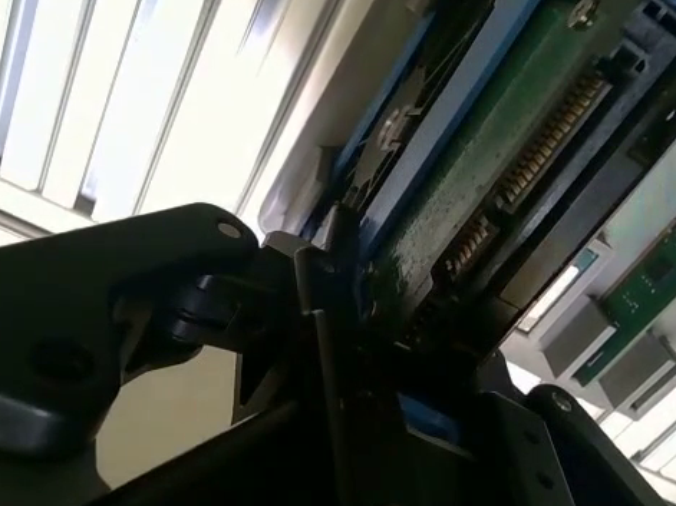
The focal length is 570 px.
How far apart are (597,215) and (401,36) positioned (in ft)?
0.430

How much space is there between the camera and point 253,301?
0.110 metres

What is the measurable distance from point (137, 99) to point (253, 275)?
14.8 cm

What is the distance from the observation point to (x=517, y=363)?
0.880ft

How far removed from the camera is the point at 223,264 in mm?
107

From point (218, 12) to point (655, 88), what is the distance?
6.53 inches

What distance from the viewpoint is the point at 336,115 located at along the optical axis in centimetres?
22.2

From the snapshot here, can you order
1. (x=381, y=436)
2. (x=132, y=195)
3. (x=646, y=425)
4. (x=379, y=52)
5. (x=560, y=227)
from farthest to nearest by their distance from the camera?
(x=646, y=425)
(x=132, y=195)
(x=379, y=52)
(x=560, y=227)
(x=381, y=436)

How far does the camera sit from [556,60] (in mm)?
99

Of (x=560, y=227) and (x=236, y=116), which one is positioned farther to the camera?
(x=236, y=116)

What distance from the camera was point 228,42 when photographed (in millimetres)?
217

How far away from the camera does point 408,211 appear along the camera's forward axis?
0.130 m

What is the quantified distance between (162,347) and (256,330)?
0.018 meters

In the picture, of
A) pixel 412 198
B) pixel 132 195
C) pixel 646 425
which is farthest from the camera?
pixel 646 425

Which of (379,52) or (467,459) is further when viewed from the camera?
(379,52)

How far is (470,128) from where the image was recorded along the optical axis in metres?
0.118

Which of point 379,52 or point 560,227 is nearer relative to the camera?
point 560,227

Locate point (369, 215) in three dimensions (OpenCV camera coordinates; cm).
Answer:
(0.8, -0.9, 14.6)

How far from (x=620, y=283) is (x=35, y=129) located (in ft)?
0.840

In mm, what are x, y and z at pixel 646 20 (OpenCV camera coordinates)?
(48, -36, 89)

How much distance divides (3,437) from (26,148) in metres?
0.210

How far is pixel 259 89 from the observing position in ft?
0.736

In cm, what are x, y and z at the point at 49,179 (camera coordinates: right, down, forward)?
(-12.4, -3.1, 24.8)
